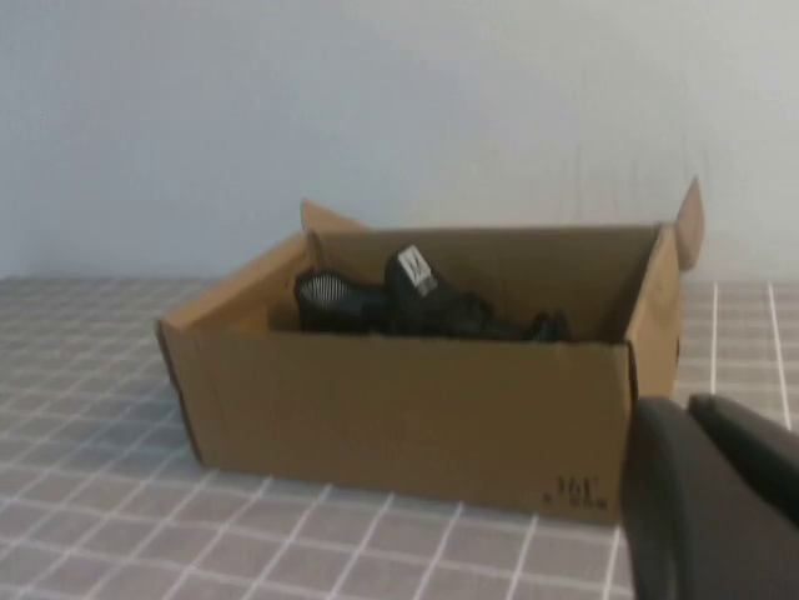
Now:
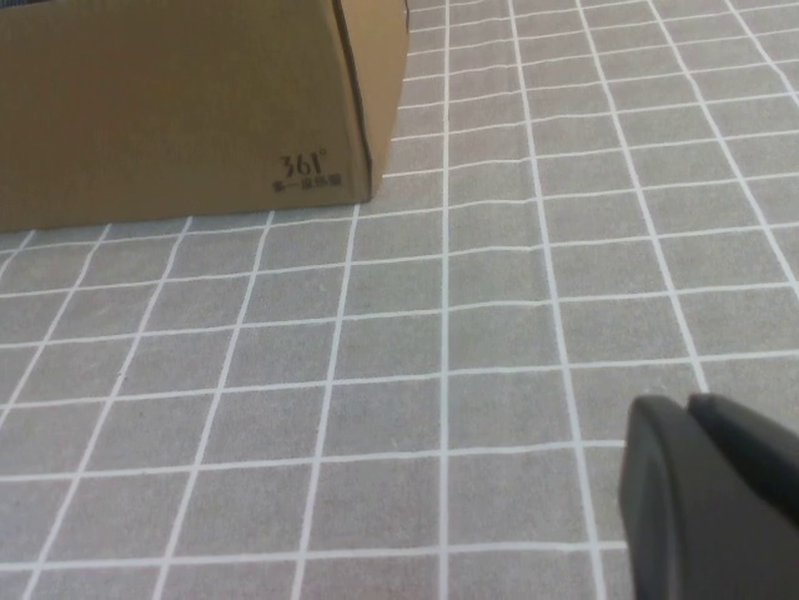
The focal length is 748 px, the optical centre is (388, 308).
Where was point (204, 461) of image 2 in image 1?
out of view
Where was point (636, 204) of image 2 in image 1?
out of view
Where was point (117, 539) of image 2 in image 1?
out of view
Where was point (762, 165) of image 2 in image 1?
out of view
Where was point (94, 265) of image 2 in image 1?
[377, 531]
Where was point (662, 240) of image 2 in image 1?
out of view
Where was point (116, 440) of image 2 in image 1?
out of view
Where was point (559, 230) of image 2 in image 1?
out of view
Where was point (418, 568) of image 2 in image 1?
out of view
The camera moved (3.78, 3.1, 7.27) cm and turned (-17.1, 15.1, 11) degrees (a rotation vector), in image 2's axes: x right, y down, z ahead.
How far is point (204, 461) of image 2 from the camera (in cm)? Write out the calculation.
Same point in image 1: out of view, so can't triangulate
Estimated depth ~ 29.1 cm
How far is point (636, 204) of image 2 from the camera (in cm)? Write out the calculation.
Same point in image 1: out of view, so can't triangulate
Estimated depth ~ 36.9 cm
